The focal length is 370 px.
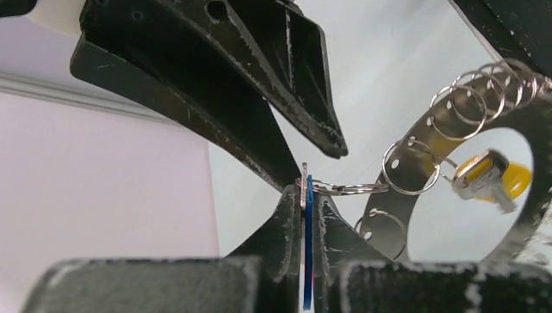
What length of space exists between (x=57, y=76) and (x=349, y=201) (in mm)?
743

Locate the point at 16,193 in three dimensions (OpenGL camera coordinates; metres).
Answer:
(-0.494, -0.070, -0.758)

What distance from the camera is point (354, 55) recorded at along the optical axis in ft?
1.840

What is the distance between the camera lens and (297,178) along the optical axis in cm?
18.0

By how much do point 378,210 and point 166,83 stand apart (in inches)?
4.39

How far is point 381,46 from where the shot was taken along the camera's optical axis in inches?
20.11

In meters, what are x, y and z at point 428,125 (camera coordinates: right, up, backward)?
(0.063, 0.012, -0.145)

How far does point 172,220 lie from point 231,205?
142mm

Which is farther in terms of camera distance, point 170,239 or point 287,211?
point 170,239

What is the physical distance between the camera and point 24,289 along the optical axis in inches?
26.58

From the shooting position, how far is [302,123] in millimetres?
158

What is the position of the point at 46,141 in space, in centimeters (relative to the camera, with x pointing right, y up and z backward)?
(-49.3, 3.3, -84.7)

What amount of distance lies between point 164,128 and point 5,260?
17.83 inches

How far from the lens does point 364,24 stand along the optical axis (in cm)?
55.0

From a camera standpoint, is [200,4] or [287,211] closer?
[287,211]

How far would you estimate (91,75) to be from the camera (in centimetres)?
17.7

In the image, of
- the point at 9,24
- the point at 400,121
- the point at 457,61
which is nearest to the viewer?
the point at 457,61

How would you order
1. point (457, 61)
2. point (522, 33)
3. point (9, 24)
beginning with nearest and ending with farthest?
point (522, 33) < point (457, 61) < point (9, 24)

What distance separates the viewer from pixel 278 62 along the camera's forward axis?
17.1 centimetres

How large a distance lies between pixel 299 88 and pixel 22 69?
2.965 ft

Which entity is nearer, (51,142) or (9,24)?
(9,24)

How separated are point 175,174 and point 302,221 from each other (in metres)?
0.885

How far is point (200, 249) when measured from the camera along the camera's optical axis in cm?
87.0
